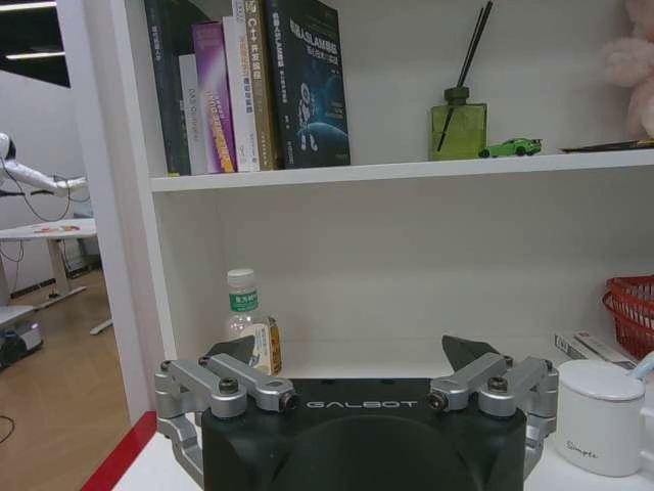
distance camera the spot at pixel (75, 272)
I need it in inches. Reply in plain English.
The estimated depth of the spot at pixel (75, 272) from the camera is 175.2 inches.

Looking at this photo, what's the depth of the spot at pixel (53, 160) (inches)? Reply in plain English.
Seen from the camera, the spot at pixel (53, 160) lies at a depth of 154.5 inches.

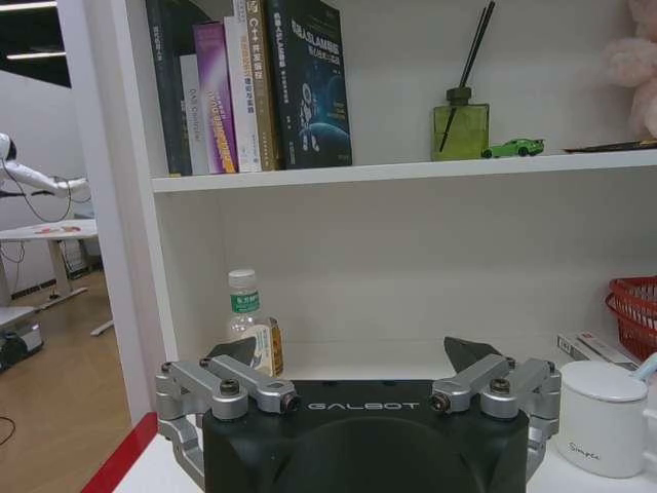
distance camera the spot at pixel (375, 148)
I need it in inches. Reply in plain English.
The estimated depth of the spot at pixel (375, 148) from the camera is 27.1 inches.

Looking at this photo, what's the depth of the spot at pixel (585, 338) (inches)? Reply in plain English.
Seen from the camera, the spot at pixel (585, 338) lies at a depth of 26.7 inches.

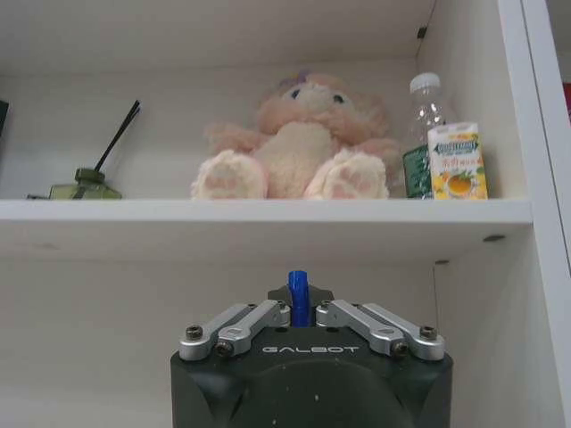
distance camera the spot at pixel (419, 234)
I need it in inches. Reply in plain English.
The estimated depth of the spot at pixel (419, 234) from the camera is 11.0 inches.

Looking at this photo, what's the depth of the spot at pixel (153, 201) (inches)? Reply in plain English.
Seen from the camera, the spot at pixel (153, 201) lies at a depth of 10.8 inches.

